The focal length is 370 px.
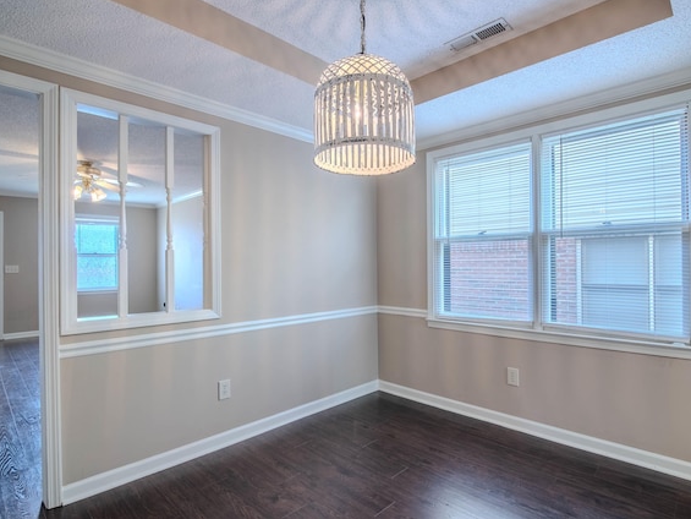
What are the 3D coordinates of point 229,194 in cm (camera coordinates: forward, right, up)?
(280, -85, 48)

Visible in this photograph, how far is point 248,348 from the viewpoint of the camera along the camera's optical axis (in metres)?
2.90

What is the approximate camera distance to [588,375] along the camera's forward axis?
99.3 inches

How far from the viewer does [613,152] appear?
2.46 meters

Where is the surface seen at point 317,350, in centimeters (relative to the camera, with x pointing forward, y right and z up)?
(335, -24, -81)

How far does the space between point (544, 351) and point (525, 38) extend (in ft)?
6.94

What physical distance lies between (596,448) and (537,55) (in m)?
2.55

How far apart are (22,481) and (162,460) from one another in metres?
0.75

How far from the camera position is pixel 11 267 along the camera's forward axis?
21.6ft

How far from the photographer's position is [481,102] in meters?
2.63

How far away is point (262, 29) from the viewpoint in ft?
7.02

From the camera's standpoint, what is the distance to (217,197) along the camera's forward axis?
2718 millimetres

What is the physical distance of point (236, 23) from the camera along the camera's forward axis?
2052 mm

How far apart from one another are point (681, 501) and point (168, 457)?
118 inches

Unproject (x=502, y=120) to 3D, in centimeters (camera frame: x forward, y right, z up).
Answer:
(293, 125, 110)

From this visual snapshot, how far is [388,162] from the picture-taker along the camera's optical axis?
5.49 feet

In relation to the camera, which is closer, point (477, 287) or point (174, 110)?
point (174, 110)

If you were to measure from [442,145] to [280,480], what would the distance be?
2893mm

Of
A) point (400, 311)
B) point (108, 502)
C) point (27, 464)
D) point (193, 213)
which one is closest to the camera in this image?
point (108, 502)

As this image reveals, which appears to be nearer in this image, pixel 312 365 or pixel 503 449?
pixel 503 449

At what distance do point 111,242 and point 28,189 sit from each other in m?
1.50

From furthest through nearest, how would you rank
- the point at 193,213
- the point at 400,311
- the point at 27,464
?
the point at 193,213
the point at 400,311
the point at 27,464

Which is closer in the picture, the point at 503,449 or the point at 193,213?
the point at 503,449
